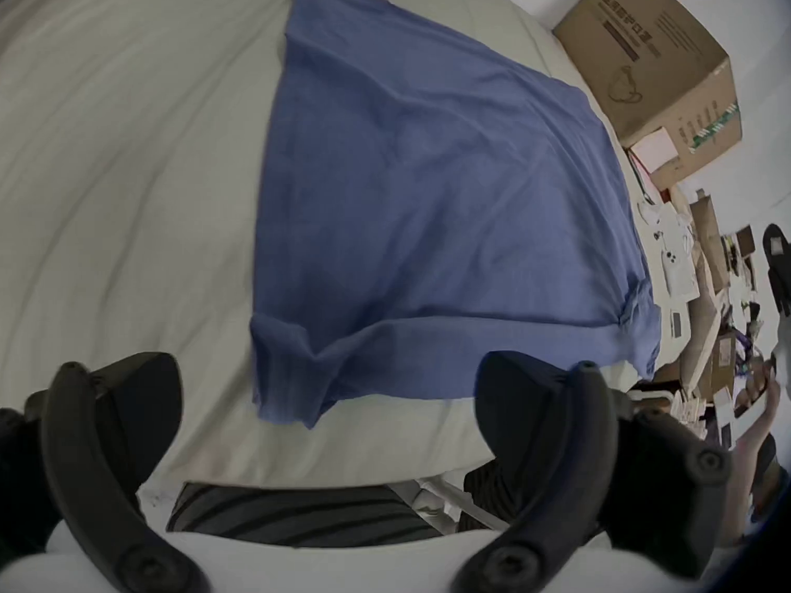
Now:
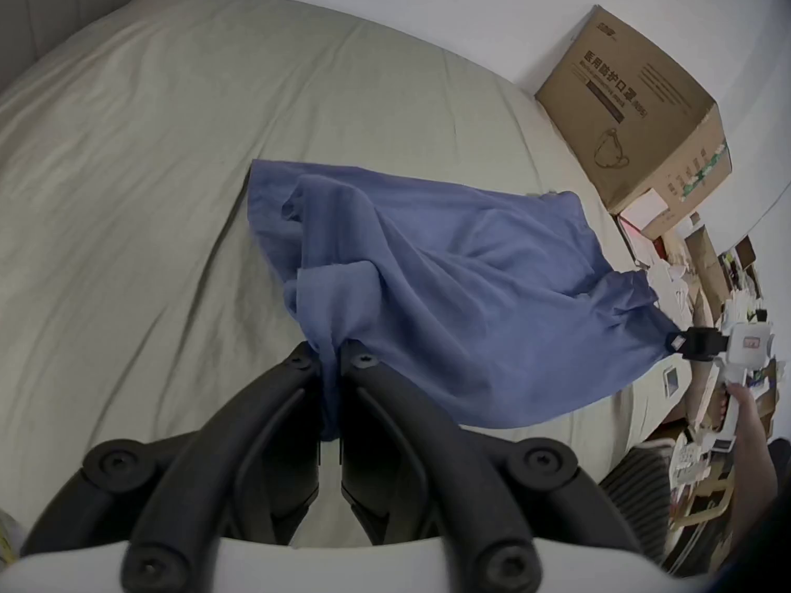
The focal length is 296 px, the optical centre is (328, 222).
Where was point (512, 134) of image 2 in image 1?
[530, 46]
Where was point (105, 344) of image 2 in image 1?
[108, 131]
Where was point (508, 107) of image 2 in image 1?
[526, 28]
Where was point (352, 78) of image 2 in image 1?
out of view
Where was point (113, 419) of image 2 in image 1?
[97, 210]
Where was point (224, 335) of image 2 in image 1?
[248, 119]
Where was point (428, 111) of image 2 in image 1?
[449, 5]
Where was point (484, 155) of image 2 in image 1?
[504, 49]
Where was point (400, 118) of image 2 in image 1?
[422, 1]
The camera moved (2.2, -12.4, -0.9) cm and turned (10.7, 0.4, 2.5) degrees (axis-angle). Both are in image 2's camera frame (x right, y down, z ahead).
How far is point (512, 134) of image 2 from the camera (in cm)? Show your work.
Same point in image 1: (530, 46)
Lens distortion: too large to triangulate
Depth ≈ 59.5 cm
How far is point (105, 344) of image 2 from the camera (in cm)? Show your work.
Same point in image 1: (108, 131)
Lens distortion: too large to triangulate
Depth ≈ 18.2 cm
